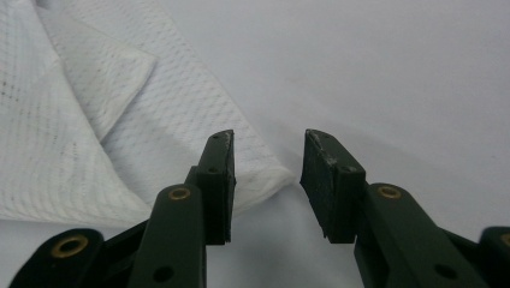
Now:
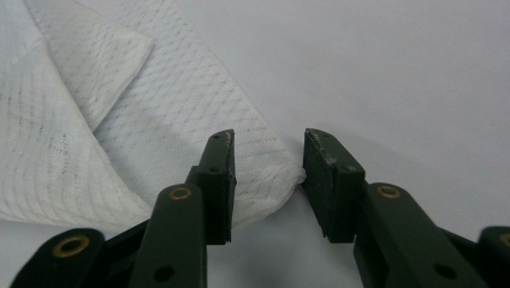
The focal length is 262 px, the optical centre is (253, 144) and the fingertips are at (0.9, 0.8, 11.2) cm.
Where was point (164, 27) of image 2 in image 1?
[165, 46]
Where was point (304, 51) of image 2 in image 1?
[294, 64]
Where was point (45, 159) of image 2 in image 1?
[57, 164]
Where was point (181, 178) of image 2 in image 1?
[180, 180]
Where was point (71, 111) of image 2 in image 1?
[81, 122]
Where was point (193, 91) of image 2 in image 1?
[191, 105]
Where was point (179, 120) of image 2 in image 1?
[179, 131]
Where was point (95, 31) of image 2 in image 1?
[104, 52]
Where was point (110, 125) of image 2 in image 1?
[117, 136]
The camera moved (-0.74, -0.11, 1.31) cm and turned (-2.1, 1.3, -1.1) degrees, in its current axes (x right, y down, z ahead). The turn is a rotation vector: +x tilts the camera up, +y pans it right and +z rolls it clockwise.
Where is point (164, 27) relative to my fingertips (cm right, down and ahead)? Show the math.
Match in image 1: (165, 46)
Lens distortion: small
Without the rotation = (165, 46) rotated by (2.1, -1.3, 1.1) degrees = (159, 32)
Shift in x = 159 - 164 = -5 px, too small to triangulate
Estimated depth ~ 15.6 cm
Right of the camera ~ -5.4 cm
Down from the camera ~ -7.1 cm
From the fingertips = (right, down, depth) - fingertips = (-5.4, -7.1, 15.6) - (0.9, 0.8, 11.2) = (-6.3, -7.9, 4.4) cm
Between the fingers? no
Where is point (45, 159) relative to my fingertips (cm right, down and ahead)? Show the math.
Match in image 1: (57, 164)
Lens distortion: small
Without the rotation = (57, 164) rotated by (2.1, -1.3, 1.1) degrees = (48, 151)
Shift in y = 151 - 159 = -8 px, too small to triangulate
Estimated depth ~ 12.9 cm
Right of the camera ~ -10.4 cm
Down from the camera ~ 0.7 cm
From the fingertips = (right, down, depth) - fingertips = (-10.4, 0.7, 12.9) - (0.9, 0.8, 11.2) = (-11.3, -0.1, 1.7) cm
Between the fingers? no
